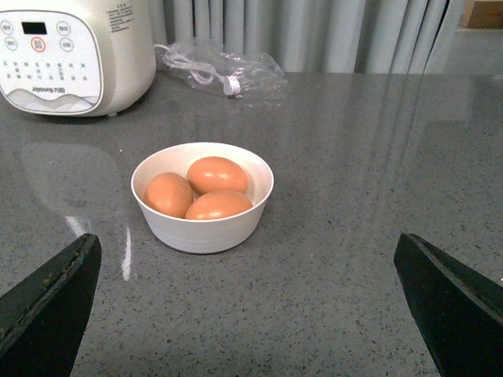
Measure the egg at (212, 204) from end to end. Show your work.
Actual size ≈ 5.0 cm
Edges: (187, 210), (248, 198)
Size in the image = sqrt((248 - 187)^2 + (210 - 198)^2) = 62 px
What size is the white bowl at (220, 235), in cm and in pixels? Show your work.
Actual size ≈ 10.8 cm
Edges: (136, 198), (267, 198)
Size in the image = 267 - 136 = 131 px
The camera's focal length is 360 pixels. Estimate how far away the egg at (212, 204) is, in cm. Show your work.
Distance = focal length * actual size / size in the image = 360 * 5.0 / 62 = 29.0 cm
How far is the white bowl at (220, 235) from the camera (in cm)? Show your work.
Distance = focal length * actual size / size in the image = 360 * 10.8 / 131 = 29.7 cm
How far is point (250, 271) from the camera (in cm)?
27.8
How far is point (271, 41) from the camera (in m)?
0.715
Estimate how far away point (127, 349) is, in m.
0.225
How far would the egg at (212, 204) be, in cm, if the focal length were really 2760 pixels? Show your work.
Distance = focal length * actual size / size in the image = 2760 * 5.0 / 62 = 222.6 cm
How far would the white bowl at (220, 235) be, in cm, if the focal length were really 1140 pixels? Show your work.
Distance = focal length * actual size / size in the image = 1140 * 10.8 / 131 = 94.0 cm
